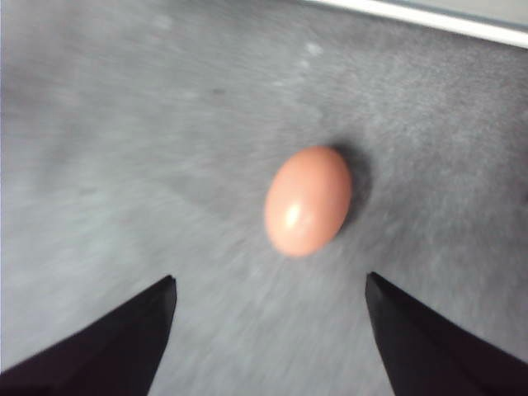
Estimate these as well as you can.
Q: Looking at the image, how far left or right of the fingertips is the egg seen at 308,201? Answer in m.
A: 0.018 m to the right
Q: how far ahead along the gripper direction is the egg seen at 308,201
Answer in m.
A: Around 0.070 m
